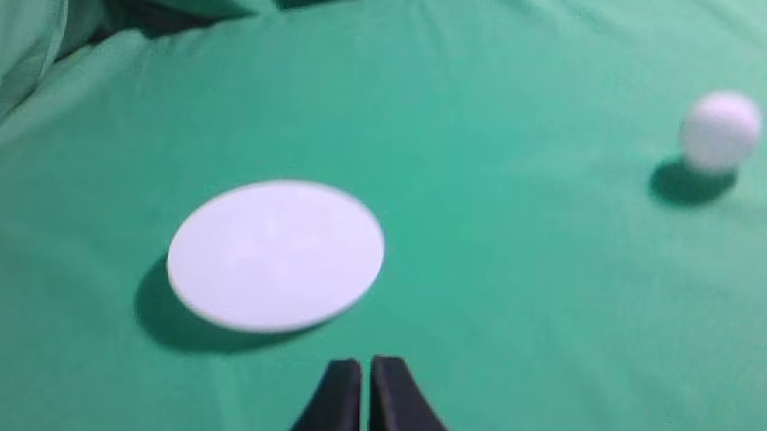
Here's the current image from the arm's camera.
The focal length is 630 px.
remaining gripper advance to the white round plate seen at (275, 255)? 22.0 cm
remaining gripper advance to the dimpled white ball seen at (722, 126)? 23.6 cm
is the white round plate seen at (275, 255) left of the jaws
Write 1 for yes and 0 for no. 1
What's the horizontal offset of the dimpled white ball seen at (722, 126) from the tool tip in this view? 18.9 cm right
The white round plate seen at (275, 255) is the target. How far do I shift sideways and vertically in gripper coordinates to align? 4.9 cm left, 6.0 cm down
